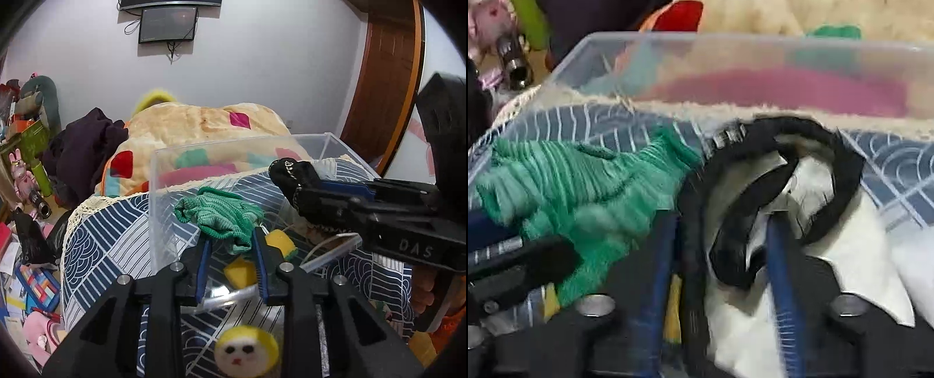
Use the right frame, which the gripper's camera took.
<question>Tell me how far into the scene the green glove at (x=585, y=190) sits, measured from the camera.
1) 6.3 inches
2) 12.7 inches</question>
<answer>1) 6.3 inches</answer>
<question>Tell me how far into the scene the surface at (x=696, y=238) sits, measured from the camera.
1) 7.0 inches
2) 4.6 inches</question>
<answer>2) 4.6 inches</answer>
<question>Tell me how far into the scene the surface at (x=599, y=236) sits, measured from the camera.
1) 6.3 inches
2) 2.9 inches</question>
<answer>1) 6.3 inches</answer>
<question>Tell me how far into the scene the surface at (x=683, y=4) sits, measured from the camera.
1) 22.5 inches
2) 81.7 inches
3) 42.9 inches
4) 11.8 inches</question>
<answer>1) 22.5 inches</answer>
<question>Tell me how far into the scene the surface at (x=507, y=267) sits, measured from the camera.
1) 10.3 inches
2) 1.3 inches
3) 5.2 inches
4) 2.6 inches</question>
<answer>3) 5.2 inches</answer>
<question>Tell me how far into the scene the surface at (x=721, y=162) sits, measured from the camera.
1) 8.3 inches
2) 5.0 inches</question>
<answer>2) 5.0 inches</answer>
